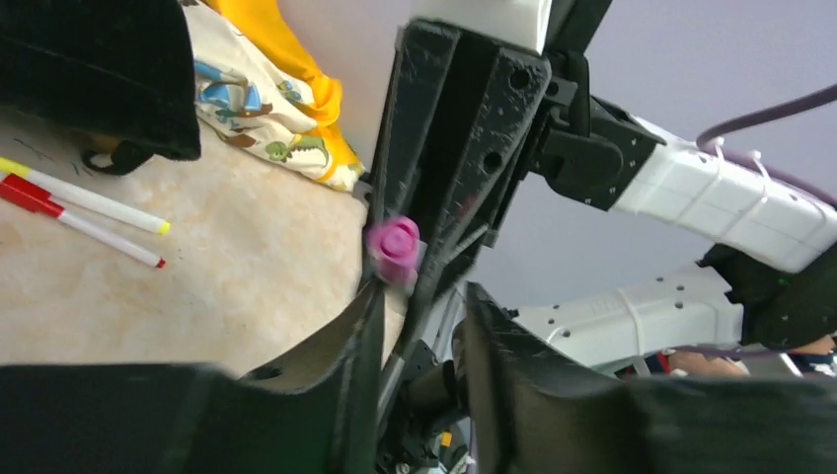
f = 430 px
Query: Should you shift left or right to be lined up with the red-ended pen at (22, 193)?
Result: left
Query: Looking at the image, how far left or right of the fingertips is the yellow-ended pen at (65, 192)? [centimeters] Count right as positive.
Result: -25
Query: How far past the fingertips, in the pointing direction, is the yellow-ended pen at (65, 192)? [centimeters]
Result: 13
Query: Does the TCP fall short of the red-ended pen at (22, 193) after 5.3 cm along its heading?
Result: Yep
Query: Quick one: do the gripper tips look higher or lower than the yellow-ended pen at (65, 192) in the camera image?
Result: Lower
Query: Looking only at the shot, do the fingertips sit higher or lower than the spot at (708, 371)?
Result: Higher
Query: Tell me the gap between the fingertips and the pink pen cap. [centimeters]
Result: 4
